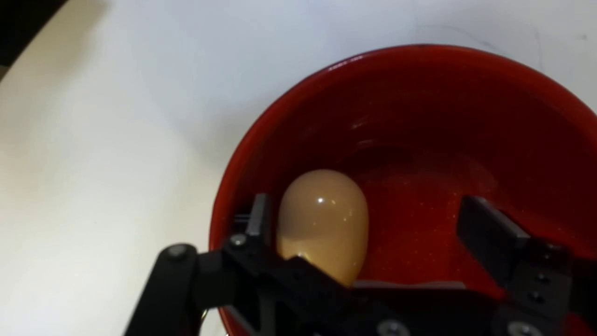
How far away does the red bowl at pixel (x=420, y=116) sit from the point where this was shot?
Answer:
6.7 inches.
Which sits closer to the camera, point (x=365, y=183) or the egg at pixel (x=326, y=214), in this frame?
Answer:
The egg at pixel (x=326, y=214).
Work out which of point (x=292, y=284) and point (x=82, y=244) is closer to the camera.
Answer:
Point (x=292, y=284).
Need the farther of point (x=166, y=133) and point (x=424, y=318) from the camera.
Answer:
Point (x=166, y=133).
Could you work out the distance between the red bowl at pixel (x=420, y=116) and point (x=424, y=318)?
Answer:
4.3 inches.
